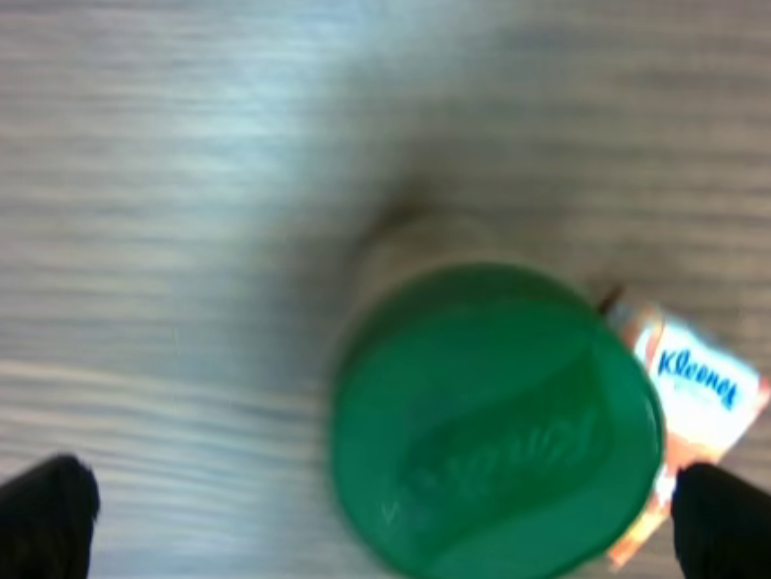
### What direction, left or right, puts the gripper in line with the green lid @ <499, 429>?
Right

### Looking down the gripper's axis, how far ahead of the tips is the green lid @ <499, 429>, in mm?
12 mm

